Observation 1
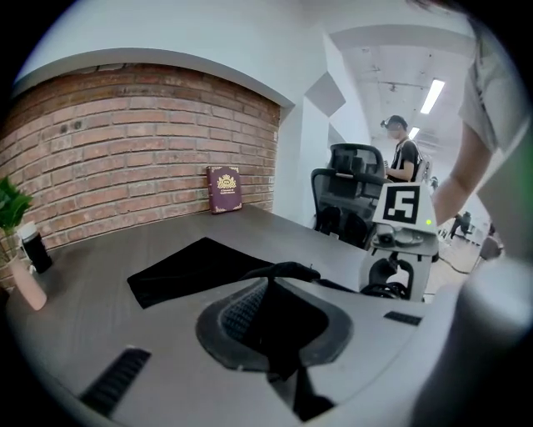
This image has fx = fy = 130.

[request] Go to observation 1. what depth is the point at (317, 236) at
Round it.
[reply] The point at (317, 236) sits about 0.45 m away.
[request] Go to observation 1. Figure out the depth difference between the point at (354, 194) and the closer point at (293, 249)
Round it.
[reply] It's 0.24 m farther away.
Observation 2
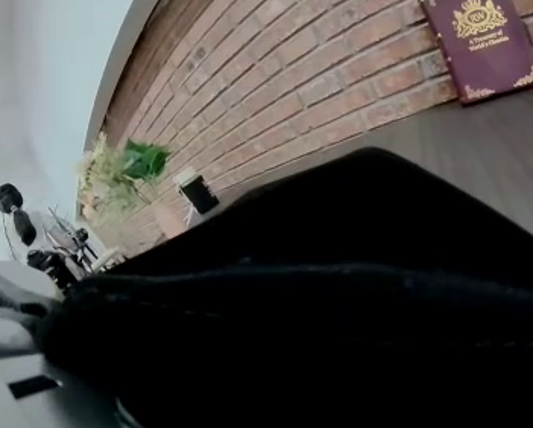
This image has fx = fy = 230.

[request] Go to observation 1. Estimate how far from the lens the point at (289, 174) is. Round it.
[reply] The camera is 0.82 m from the point at (289, 174).
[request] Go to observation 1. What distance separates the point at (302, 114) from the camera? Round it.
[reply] Estimated at 0.65 m.
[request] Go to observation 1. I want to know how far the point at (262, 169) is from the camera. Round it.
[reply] Maybe 0.80 m.
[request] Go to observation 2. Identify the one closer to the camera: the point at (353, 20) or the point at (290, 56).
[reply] Should be the point at (353, 20).
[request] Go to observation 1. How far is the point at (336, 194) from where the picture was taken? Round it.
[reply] It's roughly 0.70 m from the lens.
